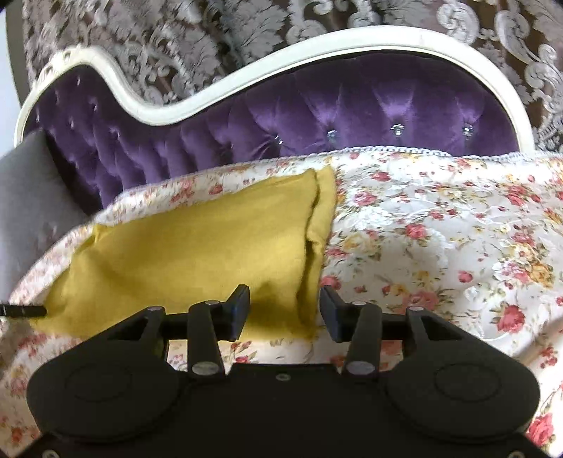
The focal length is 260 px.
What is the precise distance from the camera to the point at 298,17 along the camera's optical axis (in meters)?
0.303

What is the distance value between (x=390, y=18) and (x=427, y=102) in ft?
0.496

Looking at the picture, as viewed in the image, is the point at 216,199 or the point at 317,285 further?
the point at 216,199

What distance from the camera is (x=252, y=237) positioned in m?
0.244

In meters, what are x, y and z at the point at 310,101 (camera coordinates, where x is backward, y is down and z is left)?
(-0.342, -0.184, -0.037)

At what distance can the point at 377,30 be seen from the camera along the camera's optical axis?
0.889 feet

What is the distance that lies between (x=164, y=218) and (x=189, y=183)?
112mm

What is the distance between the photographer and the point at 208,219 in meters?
0.307

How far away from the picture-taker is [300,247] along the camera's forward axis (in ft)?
0.662

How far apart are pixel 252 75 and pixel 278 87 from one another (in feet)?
0.211

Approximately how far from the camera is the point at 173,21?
35.4 centimetres

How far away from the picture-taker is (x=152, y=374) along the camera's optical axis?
5.0 centimetres

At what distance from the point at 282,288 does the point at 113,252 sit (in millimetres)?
276

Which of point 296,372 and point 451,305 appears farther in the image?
point 451,305

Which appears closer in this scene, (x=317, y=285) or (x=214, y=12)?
(x=317, y=285)

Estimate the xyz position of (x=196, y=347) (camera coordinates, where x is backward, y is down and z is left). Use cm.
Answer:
(-6.5, 3.3, 2.5)

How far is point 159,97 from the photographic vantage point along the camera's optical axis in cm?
51.1

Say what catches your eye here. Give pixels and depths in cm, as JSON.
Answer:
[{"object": "bed", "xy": [317, 113], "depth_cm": 34.6}]
